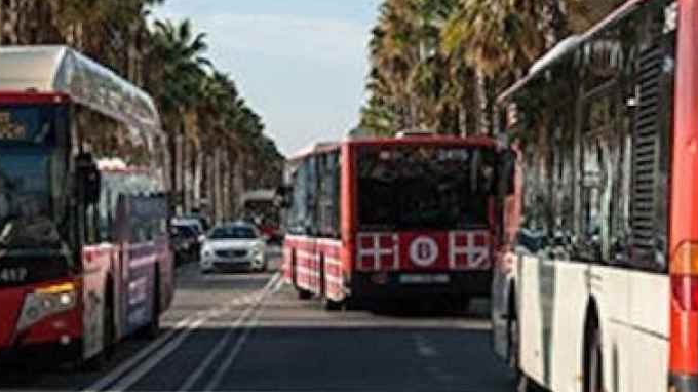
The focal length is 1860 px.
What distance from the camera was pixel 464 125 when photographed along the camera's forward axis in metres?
71.3

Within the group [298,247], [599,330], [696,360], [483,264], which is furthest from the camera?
[298,247]

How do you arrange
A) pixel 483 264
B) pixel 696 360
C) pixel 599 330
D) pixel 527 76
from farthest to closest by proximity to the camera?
pixel 483 264, pixel 527 76, pixel 599 330, pixel 696 360

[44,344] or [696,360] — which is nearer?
[696,360]

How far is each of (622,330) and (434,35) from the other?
56289 millimetres

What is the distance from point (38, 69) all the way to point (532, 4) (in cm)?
2643

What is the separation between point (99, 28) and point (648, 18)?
167 ft

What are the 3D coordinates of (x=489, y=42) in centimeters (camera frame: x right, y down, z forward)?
(334, -365, 4432)

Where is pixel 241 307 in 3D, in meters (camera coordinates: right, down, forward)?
(-2.04, 2.12, 35.44)

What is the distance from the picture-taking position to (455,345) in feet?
81.2

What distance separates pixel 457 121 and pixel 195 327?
154ft

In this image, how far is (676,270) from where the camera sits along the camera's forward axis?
384 inches

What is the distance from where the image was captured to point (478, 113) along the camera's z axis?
6057 centimetres

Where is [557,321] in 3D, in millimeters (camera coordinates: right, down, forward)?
(1615, 972, 14394)

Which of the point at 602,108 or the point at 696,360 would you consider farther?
the point at 602,108

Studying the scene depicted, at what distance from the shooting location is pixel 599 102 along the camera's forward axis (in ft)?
41.2

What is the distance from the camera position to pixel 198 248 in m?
71.9

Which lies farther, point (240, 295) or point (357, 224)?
point (240, 295)

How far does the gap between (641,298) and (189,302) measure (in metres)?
28.3

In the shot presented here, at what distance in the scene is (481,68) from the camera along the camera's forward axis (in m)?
46.7

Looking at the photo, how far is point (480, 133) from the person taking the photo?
2305 inches

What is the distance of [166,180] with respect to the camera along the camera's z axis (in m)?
28.9

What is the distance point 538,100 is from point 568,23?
25.0 meters
